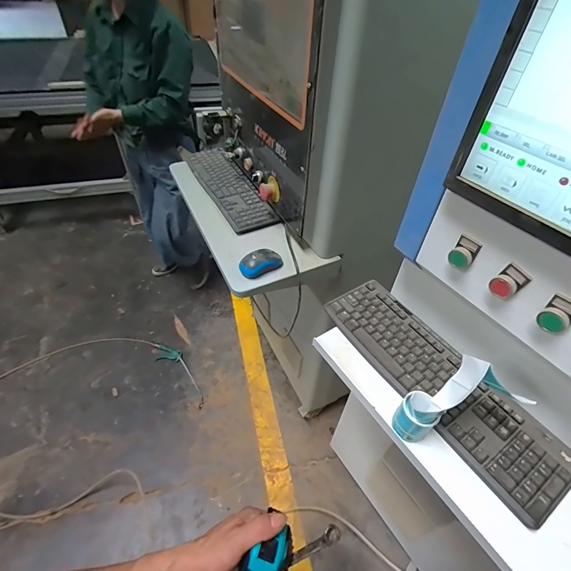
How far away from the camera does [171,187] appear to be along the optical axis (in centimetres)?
158.5

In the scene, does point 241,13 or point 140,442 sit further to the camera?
point 140,442

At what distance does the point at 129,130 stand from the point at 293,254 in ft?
3.776

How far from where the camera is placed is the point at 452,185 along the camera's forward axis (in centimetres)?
42.7

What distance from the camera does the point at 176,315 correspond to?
80.43 inches

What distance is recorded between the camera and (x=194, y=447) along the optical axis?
4.958 ft

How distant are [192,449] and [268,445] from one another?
341mm

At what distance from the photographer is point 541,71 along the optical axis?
31.9cm

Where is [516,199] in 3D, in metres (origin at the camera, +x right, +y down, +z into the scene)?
(0.259, -0.096, 0.377)

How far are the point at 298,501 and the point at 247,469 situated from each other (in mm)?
240

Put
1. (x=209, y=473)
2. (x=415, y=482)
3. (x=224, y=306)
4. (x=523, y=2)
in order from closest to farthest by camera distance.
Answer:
(x=523, y=2), (x=415, y=482), (x=209, y=473), (x=224, y=306)

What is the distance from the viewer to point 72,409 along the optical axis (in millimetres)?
1655

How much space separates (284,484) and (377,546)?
1.314ft

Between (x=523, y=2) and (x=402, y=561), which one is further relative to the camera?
(x=402, y=561)

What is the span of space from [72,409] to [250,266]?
1494 millimetres

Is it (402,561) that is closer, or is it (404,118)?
(404,118)

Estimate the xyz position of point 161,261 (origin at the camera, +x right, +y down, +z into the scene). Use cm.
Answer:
(-81.9, -15.9, 222.5)

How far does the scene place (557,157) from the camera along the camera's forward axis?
0.332 m

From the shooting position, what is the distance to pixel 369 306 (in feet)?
2.220

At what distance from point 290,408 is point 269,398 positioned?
0.112m

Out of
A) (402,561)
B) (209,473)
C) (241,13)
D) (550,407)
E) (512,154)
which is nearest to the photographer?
(512,154)

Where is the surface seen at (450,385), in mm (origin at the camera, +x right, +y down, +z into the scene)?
(240, 145, 490)

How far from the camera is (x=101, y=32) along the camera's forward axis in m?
1.339
